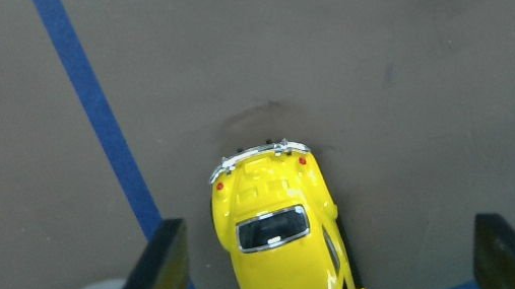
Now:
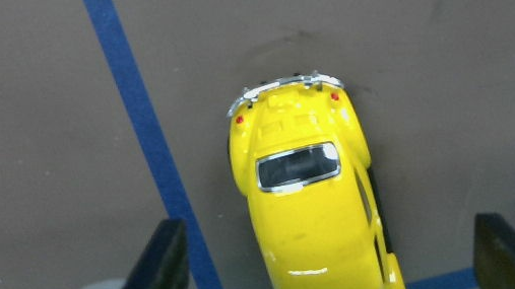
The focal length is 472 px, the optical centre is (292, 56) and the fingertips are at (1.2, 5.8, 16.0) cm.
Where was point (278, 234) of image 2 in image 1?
out of view
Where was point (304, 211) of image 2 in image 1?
[280, 268]
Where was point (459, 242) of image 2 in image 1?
[420, 273]
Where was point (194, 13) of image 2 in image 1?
[174, 91]
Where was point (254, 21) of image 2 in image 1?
[228, 95]
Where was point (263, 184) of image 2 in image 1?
[243, 245]
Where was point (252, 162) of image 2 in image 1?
[232, 226]
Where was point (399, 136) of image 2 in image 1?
[362, 185]
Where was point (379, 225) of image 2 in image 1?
[347, 268]
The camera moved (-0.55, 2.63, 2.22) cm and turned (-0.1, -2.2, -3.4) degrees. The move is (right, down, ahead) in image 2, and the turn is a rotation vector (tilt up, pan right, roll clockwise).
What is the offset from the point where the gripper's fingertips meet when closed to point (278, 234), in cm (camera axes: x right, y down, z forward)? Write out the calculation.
In image 1: out of view, so can't triangulate
Estimated depth ≈ 14.0 cm
Right of the camera = (x - centre x) × depth / focal length = (278 - 292) × 14.0 / 472 = -0.4 cm
Down from the camera = (y - centre y) × depth / focal length = (234 - 56) × 14.0 / 472 = 5.3 cm
Offset = (right, down, depth) - fingertips = (-0.4, 5.3, 14.0) - (1.2, 5.8, 16.0) = (-1.6, -0.5, -2.0) cm
Between the fingers? yes
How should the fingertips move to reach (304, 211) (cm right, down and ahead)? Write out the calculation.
In image 1: (280, 268)
Lens distortion: small
With the camera's turn undone = (280, 268) rotated by (0.1, 2.2, 3.4) degrees = (286, 266)
Disparity in y = 266 - 211 = 55 px
Pixels from centre = 266 - 56 = 210 px
Depth = (focal length × move down - pixels from centre × move ahead) / disparity = (472 × 2.63 - 210 × 2.22) / 55 = (1241.36 - 466.2) / 55 = 775.16 / 55 = 14.1 cm
Right of the camera = (x - centre x) × depth / focal length = (304 - 292) × 14.1 / 472 = 0.4 cm
Down from the camera = (y - centre y) × depth / focal length = (211 - 56) × 14.1 / 472 = 4.6 cm
Offset = (right, down, depth) - fingertips = (0.4, 4.6, 14.1) - (1.2, 5.8, 16.0) = (-0.8, -1.2, -1.9) cm
Between the fingers? maybe
